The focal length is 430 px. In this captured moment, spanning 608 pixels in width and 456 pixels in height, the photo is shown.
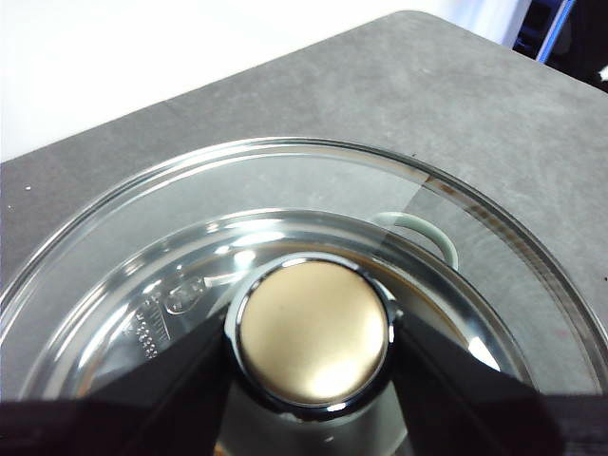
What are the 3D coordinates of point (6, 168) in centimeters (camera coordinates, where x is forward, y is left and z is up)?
(48.6, 34.2, 6.7)

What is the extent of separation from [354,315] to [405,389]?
0.028 m

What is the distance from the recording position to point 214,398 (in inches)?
4.46

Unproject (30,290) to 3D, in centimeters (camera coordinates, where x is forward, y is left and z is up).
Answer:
(16.1, 10.4, -2.3)

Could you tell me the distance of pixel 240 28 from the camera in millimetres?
606

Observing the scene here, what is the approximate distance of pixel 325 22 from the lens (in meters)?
0.719

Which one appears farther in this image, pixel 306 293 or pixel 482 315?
pixel 482 315

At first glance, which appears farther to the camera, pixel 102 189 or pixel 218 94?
pixel 218 94

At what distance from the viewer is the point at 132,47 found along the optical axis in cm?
51.1

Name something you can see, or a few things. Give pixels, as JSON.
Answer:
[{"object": "glass", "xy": [286, 190]}]

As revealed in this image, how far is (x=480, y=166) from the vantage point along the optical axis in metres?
0.542

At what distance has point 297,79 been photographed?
65.0cm

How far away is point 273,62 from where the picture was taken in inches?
26.68

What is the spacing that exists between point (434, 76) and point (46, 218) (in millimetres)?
572

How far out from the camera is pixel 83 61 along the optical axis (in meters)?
0.482

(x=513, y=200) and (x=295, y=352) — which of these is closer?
(x=295, y=352)

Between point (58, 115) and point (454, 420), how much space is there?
54.7 cm

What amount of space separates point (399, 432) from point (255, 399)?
5.5 centimetres
